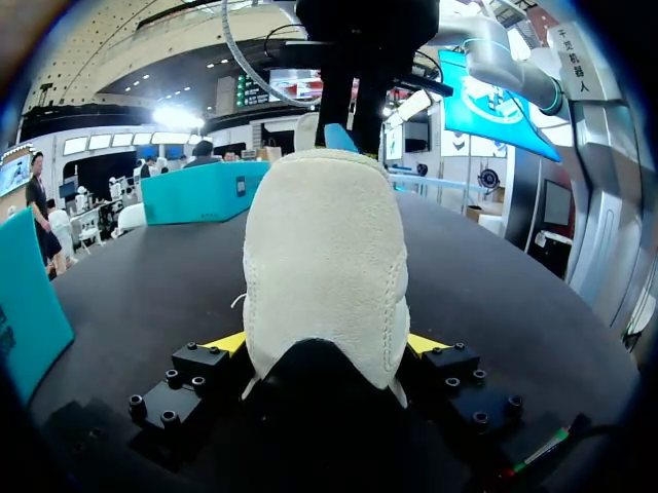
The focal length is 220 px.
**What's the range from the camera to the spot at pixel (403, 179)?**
230.0 centimetres

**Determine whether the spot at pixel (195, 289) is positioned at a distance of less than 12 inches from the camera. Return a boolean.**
True

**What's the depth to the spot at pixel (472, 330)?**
14.7 centimetres

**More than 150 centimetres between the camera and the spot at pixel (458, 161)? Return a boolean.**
True

